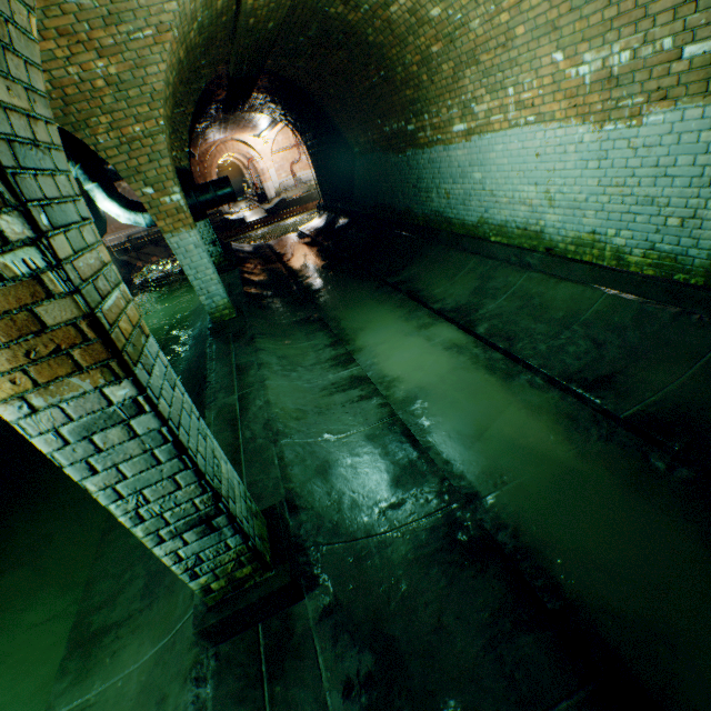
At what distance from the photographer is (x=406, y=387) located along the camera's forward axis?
460 centimetres

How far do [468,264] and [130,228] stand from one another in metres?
28.0

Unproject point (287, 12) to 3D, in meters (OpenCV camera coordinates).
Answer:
(-1.09, -5.46, 5.66)

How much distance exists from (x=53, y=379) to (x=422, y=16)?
20.8ft

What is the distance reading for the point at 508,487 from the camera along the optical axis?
3.07 metres

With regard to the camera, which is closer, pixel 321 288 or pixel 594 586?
pixel 594 586

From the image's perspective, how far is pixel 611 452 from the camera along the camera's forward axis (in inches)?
121

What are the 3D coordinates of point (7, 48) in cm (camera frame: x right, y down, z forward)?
(-115, -101, 117)

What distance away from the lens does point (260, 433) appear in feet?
12.5

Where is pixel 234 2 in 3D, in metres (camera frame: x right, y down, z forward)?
(-1.71, -5.02, 5.05)

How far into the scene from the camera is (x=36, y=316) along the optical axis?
4.01ft

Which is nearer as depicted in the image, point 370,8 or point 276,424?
point 276,424

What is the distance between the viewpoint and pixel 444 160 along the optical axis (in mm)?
6512

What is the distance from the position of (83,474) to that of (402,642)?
1972mm

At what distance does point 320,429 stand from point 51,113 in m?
3.20

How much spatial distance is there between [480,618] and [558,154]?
4.96 metres

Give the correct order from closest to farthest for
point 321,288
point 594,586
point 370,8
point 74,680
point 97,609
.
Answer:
1. point 594,586
2. point 74,680
3. point 97,609
4. point 370,8
5. point 321,288

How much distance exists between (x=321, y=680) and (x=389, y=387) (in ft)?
10.3

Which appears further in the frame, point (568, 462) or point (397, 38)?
point (397, 38)

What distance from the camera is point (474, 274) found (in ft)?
20.4

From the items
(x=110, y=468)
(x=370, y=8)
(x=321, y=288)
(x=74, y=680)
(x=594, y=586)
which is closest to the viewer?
(x=110, y=468)

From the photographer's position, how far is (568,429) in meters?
3.40

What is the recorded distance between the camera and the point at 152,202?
530 cm
